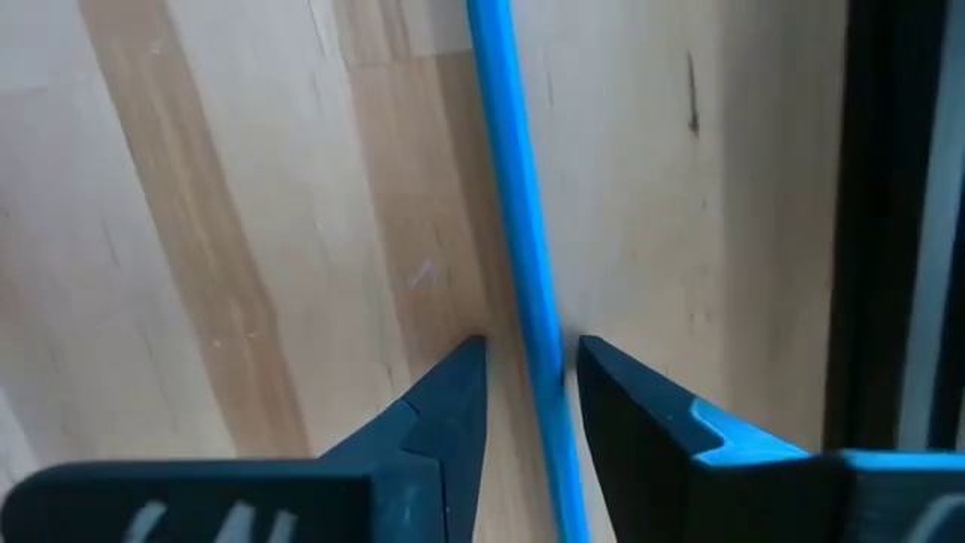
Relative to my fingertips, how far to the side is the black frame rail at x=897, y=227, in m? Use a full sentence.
Laterally, the black frame rail at x=897, y=227 lies away from the gripper tips by 0.071 m right.

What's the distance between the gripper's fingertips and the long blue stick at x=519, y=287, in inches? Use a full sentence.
From the end effector fingertips to the long blue stick at x=519, y=287 it is 0.7 in.

